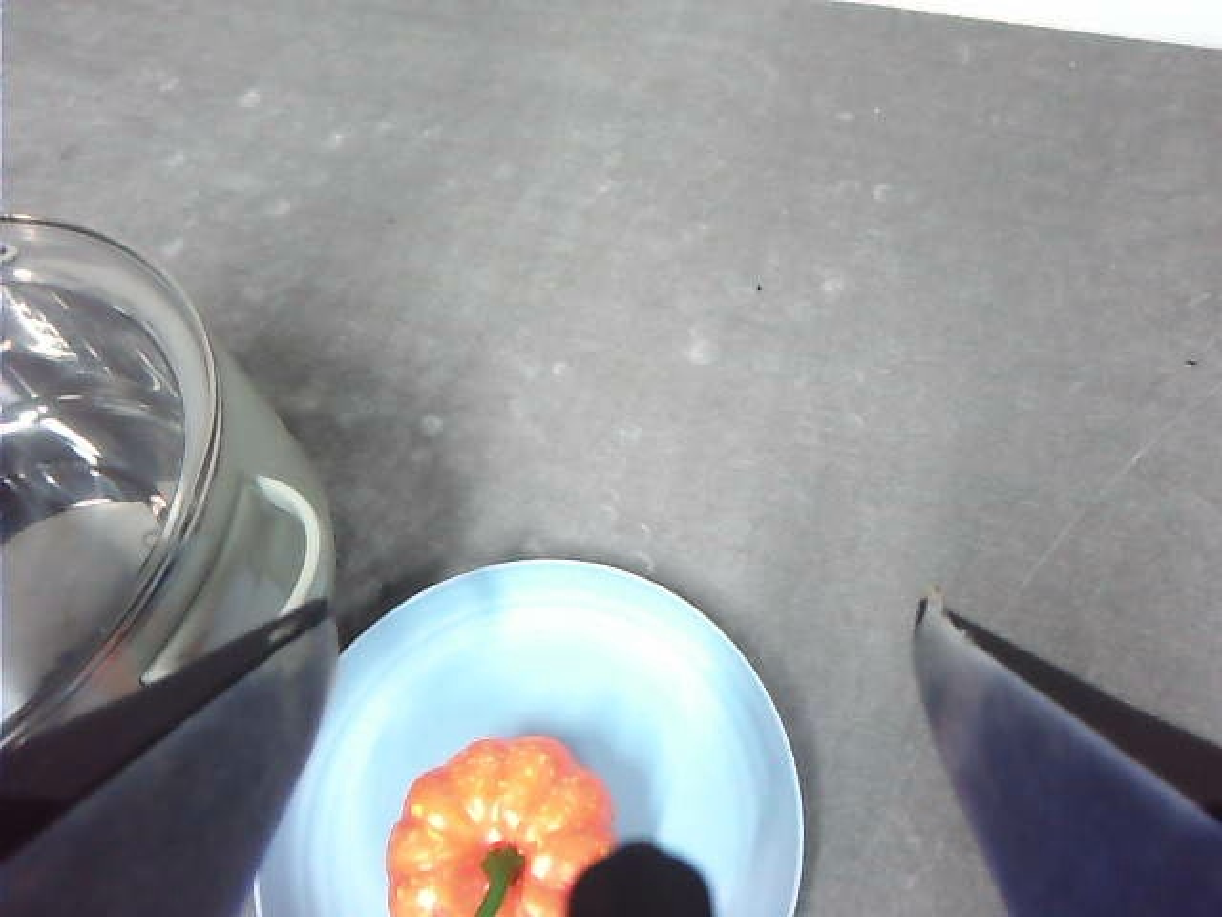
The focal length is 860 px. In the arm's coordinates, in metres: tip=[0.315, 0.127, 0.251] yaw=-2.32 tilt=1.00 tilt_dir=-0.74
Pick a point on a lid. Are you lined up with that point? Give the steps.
Lid: pixel (107, 386)
Going straight down, the gripper lands at: (621, 882)
Error right in the image ≈ -0.219 m
Error up in the image ≈ 0.179 m
Image right, in the arm's axes = (cos(yaw), sin(yaw)) = (cos(-2.32), sin(-2.32)) = (-0.681, -0.732)
Image up, in the arm's axes = (-sin(yaw), cos(yaw)) = (0.732, -0.681)
Move = error right * image right + error up * image up = -0.219 * (-0.681, -0.732) + 0.179 * (0.732, -0.681) = (0.280, 0.038) m
Target = tip + move = (0.315, 0.127) + (0.280, 0.038) = (0.595, 0.165) m
Distance to move = sqrt(0.280^2 + 0.038^2) = 0.283 m
Lined up (within 0.02 m)? 0.283 >= 0.02, so no
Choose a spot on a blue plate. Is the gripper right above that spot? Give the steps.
Blue plate: pixel (569, 650)
Going straight down, the gripper lands at: (621, 882)
Error right in the image ≈ -0.023 m
Error up in the image ≈ 0.091 m
Image right, in the arm's axes = (cos(yaw), sin(yaw)) = (cos(-2.32), sin(-2.32)) = (-0.681, -0.732)
Image up, in the arm's axes = (-sin(yaw), cos(yaw)) = (0.732, -0.681)
Move = error right * image right + error up * image up = -0.023 * (-0.681, -0.732) + 0.091 * (0.732, -0.681) = (0.082, -0.045) m
Target = tip + move = (0.315, 0.127) + (0.082, -0.045) = (0.397, 0.082) m
Distance to move = sqrt(0.082^2 + (-0.045)^2) = 0.094 m
Lined up (within 0.02 m)? 0.094 >= 0.02, so no
